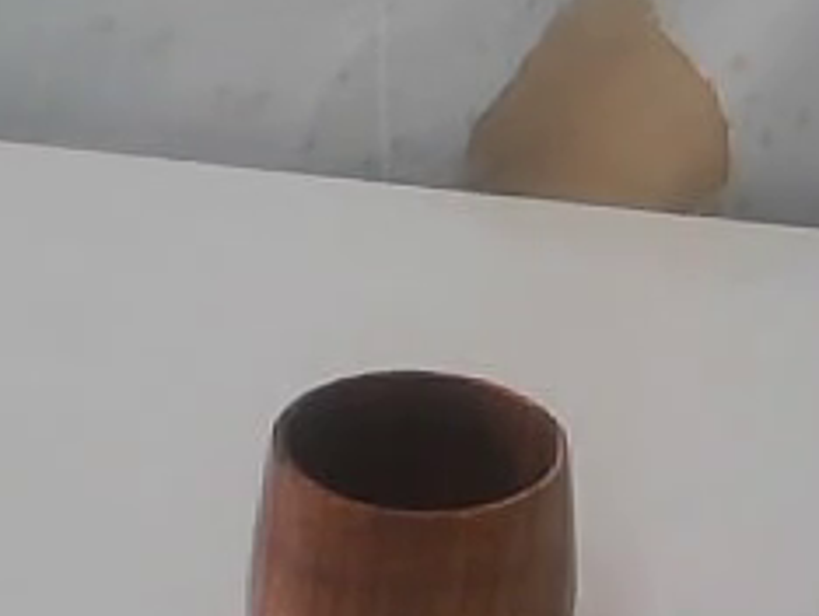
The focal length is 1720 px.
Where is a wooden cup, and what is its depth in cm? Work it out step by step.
Location: (414, 530)
Opposite edges: (252, 559), (573, 591)
Size in the image = sqrt((573 - 252)^2 + (591 - 559)^2) = 323 px
Real size: about 6.8 cm
Distance from the camera = focal length * real size / size in the image = 1720 * 6.8 / 323 = 36.2 cm
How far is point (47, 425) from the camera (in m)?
0.515
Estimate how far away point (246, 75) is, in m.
0.737
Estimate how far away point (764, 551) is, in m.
0.500
